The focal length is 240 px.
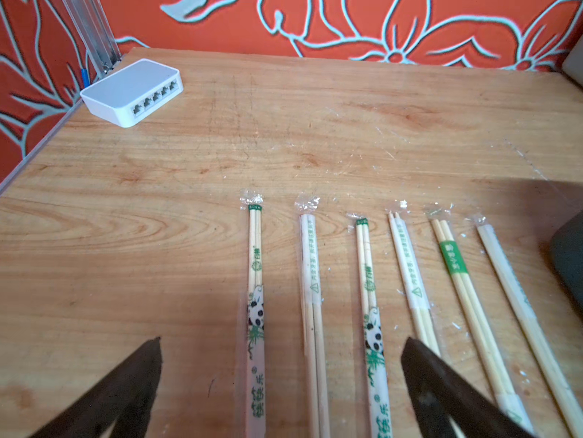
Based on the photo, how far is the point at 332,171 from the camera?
26.2 centimetres

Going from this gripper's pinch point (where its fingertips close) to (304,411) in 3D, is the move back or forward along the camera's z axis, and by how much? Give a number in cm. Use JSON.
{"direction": "forward", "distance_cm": 5.0}

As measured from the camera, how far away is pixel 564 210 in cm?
25.2

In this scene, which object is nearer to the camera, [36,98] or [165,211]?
[165,211]

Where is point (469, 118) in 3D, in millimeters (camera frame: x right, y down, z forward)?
(238, -126, 338)

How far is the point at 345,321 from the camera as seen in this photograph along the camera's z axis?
0.581ft

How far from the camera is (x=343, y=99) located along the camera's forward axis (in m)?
0.35

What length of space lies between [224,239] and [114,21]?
1.419 ft

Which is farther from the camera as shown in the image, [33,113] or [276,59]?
[276,59]

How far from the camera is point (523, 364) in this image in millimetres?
171

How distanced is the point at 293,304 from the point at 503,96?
1.456 ft

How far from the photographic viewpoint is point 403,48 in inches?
16.44

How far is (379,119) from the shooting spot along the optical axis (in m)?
0.32

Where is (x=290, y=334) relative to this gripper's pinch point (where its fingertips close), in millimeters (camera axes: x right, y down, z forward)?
(4, 25, 72)

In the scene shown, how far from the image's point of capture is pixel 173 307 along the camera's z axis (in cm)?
17.1

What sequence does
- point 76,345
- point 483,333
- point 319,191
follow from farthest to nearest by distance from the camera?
point 319,191 > point 483,333 > point 76,345

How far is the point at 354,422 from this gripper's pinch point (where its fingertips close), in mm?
89

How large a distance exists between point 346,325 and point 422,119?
0.28 meters

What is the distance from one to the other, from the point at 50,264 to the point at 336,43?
18.29 inches

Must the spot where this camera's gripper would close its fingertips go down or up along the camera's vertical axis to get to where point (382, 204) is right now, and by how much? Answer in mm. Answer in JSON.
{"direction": "up", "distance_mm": 62}

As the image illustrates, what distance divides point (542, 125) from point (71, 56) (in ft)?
2.21

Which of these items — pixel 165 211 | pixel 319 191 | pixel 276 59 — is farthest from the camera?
pixel 276 59

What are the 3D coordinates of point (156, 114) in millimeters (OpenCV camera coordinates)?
(-172, -124, 298)

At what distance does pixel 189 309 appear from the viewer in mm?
172

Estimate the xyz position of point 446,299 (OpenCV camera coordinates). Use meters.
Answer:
(0.116, 0.056, 0.193)

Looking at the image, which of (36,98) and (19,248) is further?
(36,98)

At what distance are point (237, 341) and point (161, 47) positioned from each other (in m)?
0.47
